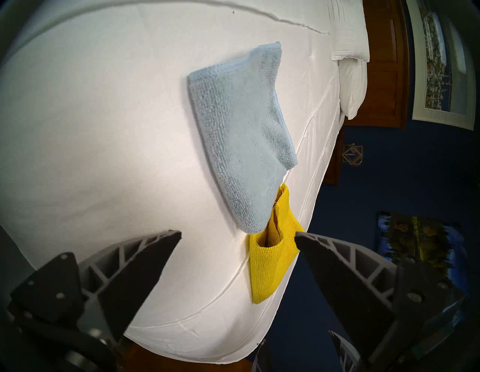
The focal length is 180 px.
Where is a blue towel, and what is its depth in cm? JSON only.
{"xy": [247, 141], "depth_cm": 16.1}
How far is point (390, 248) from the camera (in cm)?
118.9
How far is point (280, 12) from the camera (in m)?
0.244
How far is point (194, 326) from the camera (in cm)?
17.4
